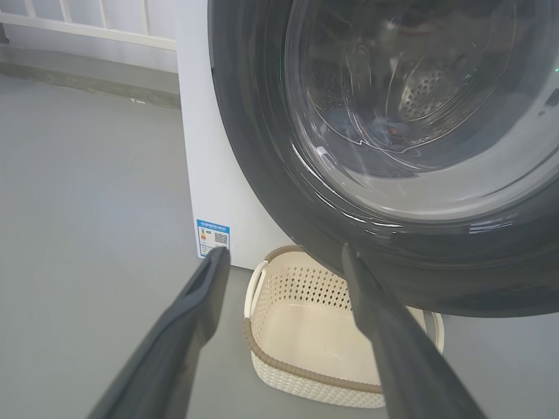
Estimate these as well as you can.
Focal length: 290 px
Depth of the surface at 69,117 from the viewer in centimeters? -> 107 cm
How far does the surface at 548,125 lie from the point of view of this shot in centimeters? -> 33 cm
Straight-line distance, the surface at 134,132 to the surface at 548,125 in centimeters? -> 113 cm
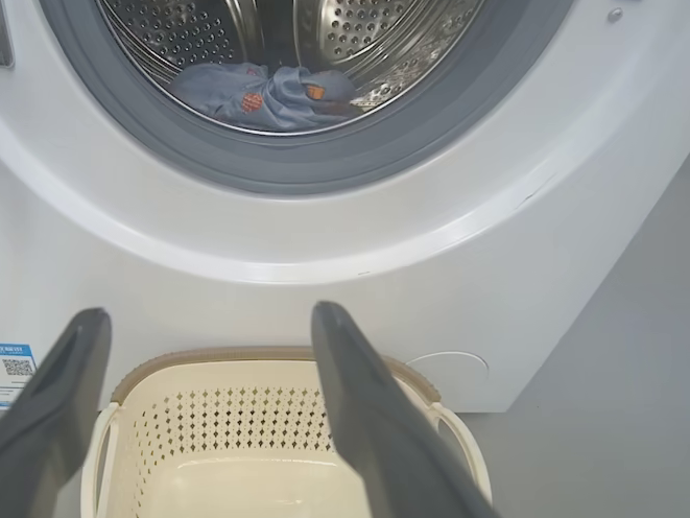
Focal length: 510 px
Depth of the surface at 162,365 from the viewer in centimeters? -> 43 cm
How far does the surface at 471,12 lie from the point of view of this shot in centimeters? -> 38 cm
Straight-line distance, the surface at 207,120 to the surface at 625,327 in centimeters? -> 69 cm
